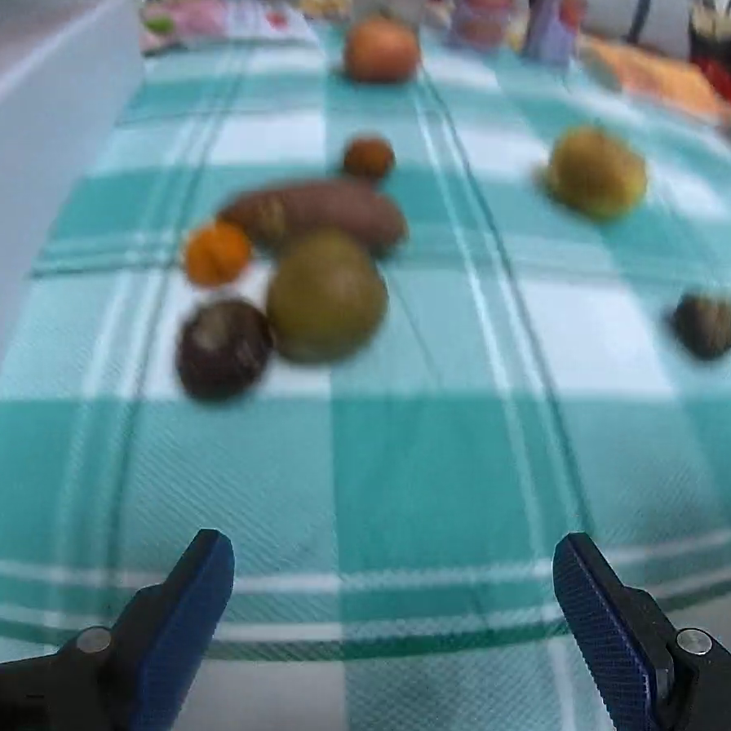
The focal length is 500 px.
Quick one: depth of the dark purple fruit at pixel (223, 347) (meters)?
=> 0.176m
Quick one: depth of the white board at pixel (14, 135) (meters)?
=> 0.167m
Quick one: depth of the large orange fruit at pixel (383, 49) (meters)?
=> 0.343m
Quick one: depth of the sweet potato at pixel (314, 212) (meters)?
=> 0.214m
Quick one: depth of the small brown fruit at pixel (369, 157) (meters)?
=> 0.265m
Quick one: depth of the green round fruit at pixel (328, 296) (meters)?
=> 0.177m
